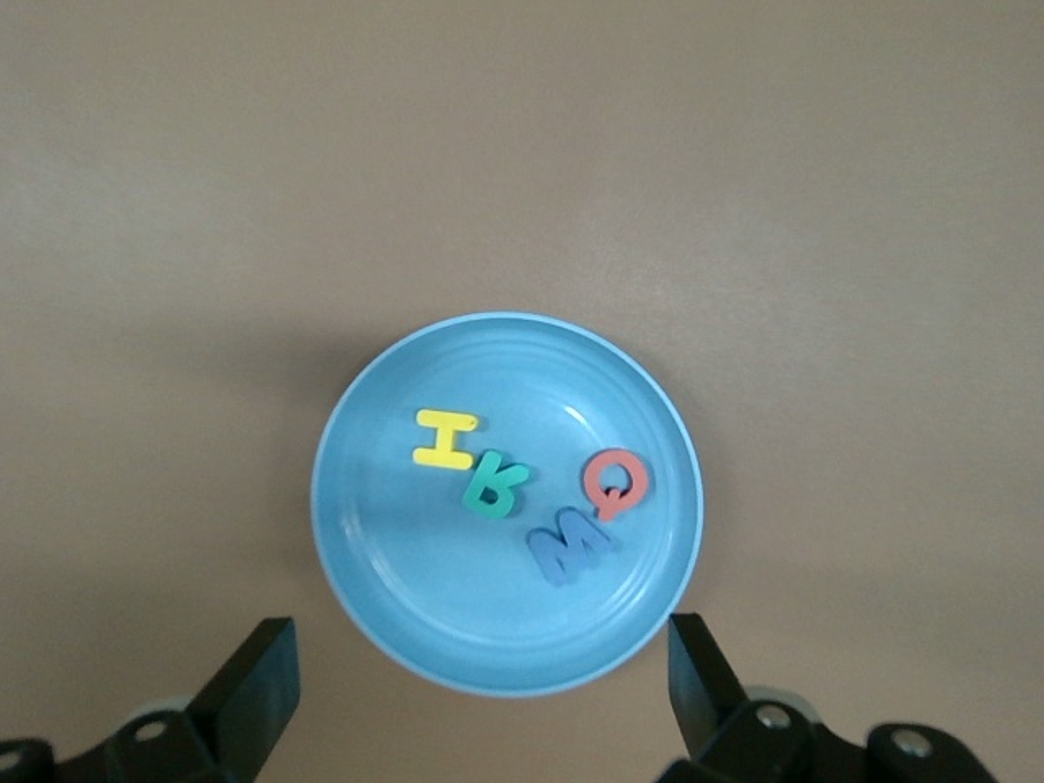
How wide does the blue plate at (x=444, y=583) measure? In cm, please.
roughly 19.6 cm

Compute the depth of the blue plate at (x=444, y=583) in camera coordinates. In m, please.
roughly 0.338 m

